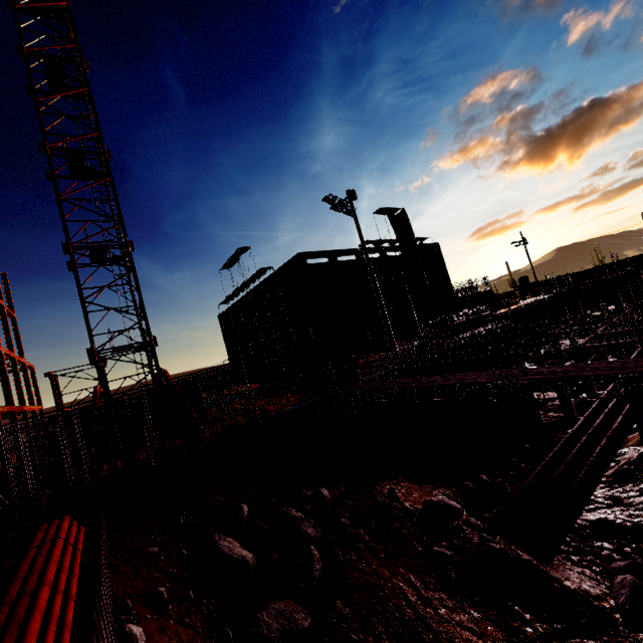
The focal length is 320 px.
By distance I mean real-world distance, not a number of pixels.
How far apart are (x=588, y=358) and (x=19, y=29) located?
161 feet

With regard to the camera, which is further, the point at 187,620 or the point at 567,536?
the point at 567,536

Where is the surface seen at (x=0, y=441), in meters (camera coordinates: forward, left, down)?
(10.09, 10.08, 3.77)

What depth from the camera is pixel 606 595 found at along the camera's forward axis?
368 inches

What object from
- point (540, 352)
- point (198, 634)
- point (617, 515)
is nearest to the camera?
point (198, 634)

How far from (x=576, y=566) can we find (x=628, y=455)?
884 cm

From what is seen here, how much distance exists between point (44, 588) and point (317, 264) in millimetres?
36017

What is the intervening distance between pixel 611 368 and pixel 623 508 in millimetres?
10281

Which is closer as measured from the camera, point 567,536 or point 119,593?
point 119,593

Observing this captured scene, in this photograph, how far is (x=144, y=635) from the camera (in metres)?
6.15

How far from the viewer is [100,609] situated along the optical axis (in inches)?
186

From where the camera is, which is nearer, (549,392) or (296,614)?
(296,614)

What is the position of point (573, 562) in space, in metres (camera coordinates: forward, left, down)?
(10.93, -8.56, 8.18)

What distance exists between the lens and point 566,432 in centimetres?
2091

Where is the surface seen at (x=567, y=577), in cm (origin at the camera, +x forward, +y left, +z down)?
(991, -757, 788)

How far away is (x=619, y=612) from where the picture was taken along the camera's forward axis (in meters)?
8.02

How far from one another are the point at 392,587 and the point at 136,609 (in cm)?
631

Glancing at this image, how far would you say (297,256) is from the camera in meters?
32.2

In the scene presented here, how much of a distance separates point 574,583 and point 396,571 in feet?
17.6

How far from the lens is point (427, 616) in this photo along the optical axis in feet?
26.9

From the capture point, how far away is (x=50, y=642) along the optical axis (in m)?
2.90

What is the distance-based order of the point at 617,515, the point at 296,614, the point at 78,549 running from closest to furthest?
the point at 78,549
the point at 296,614
the point at 617,515

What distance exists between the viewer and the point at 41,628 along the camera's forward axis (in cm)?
305
